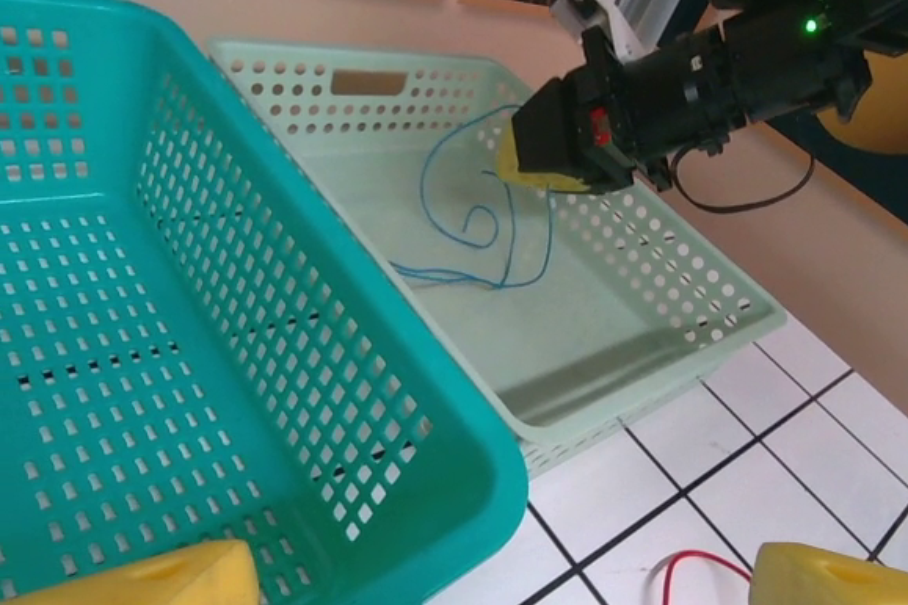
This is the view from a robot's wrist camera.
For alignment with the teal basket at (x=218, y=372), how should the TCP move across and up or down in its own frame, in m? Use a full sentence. Aligning the claw with the teal basket at (x=218, y=372) in the gripper's own frame takes 0.141 m to the left and 0.078 m down.
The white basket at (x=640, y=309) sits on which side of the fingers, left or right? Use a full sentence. To reach the white basket at (x=640, y=309), the hand has to go right.
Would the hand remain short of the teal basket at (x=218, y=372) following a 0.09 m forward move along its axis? yes
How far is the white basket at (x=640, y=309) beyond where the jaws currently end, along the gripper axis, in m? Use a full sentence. In the pointing direction, the distance still to close between the jaws and the white basket at (x=640, y=309) is 0.379 m.
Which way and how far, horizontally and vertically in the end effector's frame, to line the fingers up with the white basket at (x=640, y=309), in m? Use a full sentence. Aligning the claw with the white basket at (x=640, y=309) in gripper coordinates takes 0.110 m to the right and 0.119 m down.
